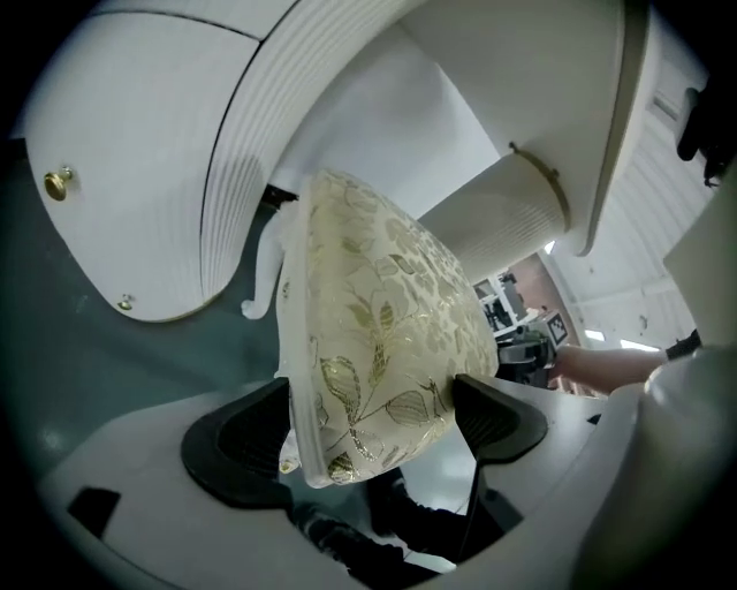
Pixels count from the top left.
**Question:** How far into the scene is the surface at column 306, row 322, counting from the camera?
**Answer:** Close to 8.3 centimeters.

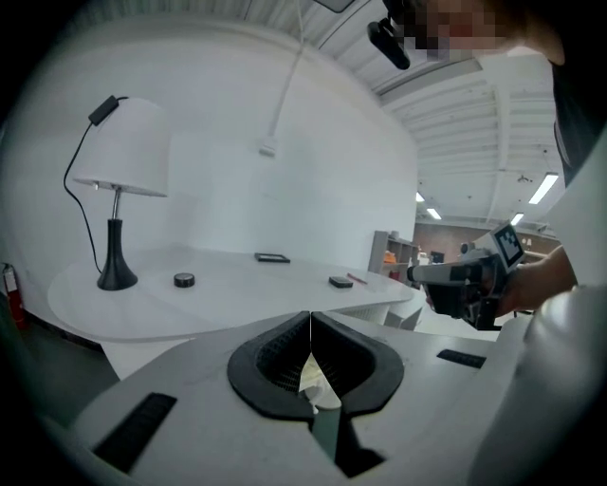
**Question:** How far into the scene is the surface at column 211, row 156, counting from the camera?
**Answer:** Close to 55.8 centimeters.

